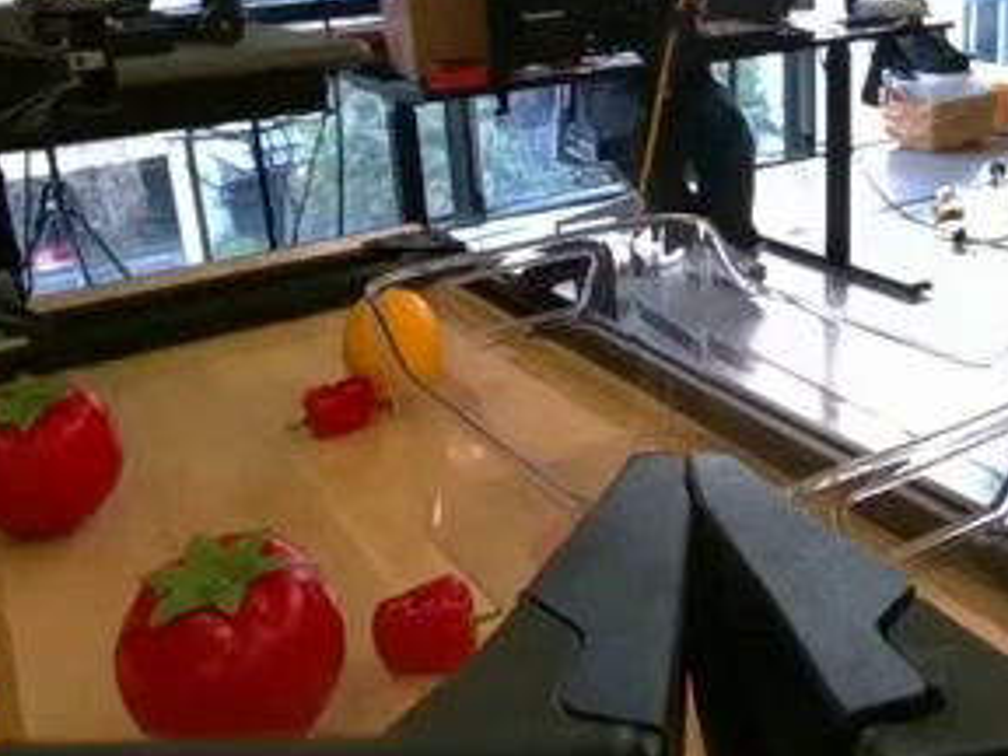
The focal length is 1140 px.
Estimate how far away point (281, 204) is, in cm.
317.7
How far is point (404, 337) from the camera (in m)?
0.620
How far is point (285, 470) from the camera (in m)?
0.558
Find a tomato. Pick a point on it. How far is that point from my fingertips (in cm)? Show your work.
Where the fingertips would meet: pixel (706, 503), depth ≈ 10.9 cm
Tomato: pixel (232, 631), depth ≈ 33.3 cm
Forward = object depth − fingertip depth = 33.3 − 10.9 = 22.4 cm
Right of the fingertips ≈ -11.7 cm
Down from the fingertips ≈ 7.6 cm
Straight-line distance = √(forward² + right² + down²) = √(22.4² + (-11.7)² + 7.6²) = 26.4 cm
